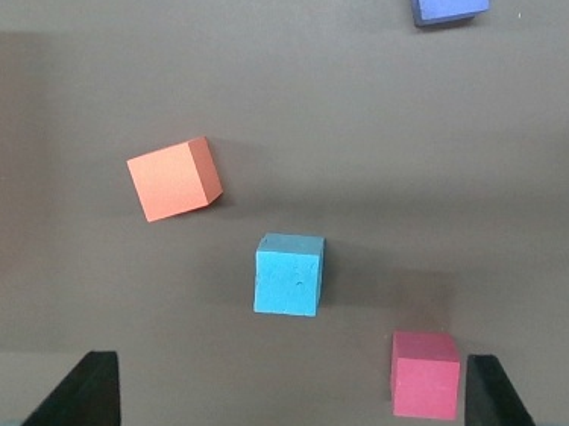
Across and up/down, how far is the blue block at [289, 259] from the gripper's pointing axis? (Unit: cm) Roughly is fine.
It's 3 centimeters left and 7 centimeters down.
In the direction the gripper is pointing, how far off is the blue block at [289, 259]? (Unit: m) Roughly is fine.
The blue block at [289, 259] is 0.37 meters ahead.
